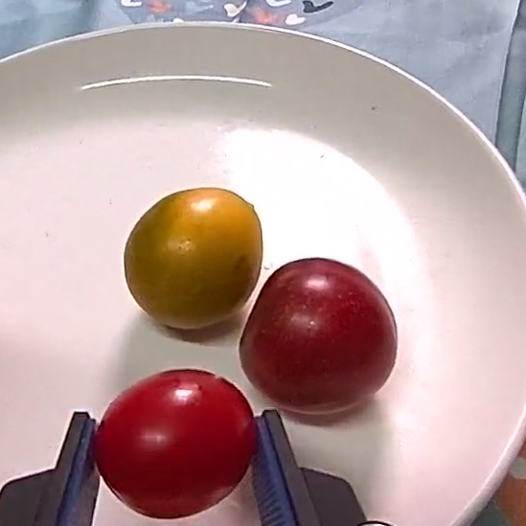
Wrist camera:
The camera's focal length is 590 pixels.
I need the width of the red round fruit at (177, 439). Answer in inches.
~1.2 inches

